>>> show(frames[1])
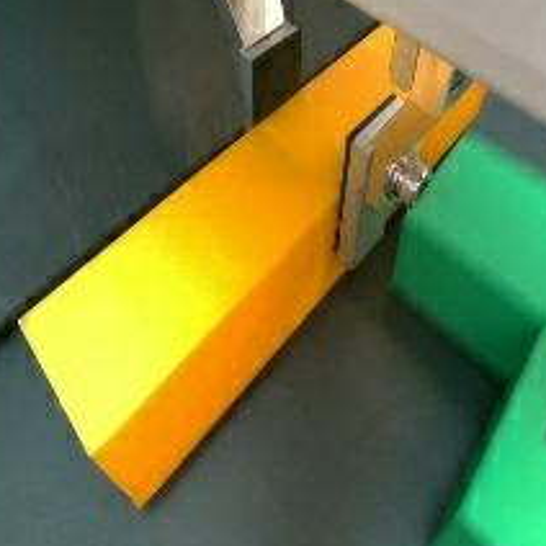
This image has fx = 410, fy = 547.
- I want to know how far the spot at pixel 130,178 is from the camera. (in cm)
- Estimated at 17.4 cm.
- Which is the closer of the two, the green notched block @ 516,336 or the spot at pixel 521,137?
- It's the green notched block @ 516,336.
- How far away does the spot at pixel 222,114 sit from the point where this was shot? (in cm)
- Roughly 19.5 cm from the viewpoint.
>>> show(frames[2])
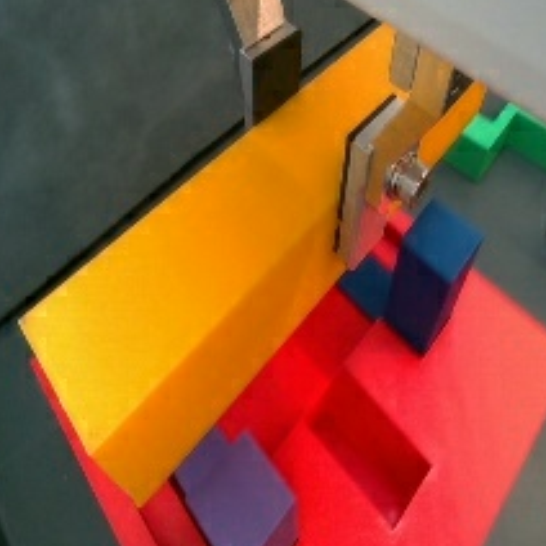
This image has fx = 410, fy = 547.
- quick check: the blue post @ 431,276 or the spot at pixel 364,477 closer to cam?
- The blue post @ 431,276 is nearer the lens.
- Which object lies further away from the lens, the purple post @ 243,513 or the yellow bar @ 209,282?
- The purple post is the more distant one.
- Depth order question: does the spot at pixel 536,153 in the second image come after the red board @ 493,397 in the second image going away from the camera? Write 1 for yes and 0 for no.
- 1
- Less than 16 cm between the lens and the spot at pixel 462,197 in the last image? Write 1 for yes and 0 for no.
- 0
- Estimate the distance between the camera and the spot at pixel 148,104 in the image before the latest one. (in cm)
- I'd estimate 17.7 cm.
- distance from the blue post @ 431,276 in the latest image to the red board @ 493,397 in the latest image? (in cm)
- Just about 7.0 cm.
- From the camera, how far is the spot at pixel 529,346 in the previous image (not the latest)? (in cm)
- Close to 12.2 cm.
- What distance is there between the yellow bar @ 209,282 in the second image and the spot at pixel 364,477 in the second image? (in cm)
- I get 18.5 cm.
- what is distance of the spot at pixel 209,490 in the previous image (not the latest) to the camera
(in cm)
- The depth is 12.7 cm.
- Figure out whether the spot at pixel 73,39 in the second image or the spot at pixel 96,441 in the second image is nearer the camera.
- The spot at pixel 96,441 in the second image.
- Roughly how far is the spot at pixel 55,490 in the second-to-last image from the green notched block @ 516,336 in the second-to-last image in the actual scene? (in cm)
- Close to 15.1 cm.
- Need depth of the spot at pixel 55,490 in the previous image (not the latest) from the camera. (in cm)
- Estimated at 12.9 cm.
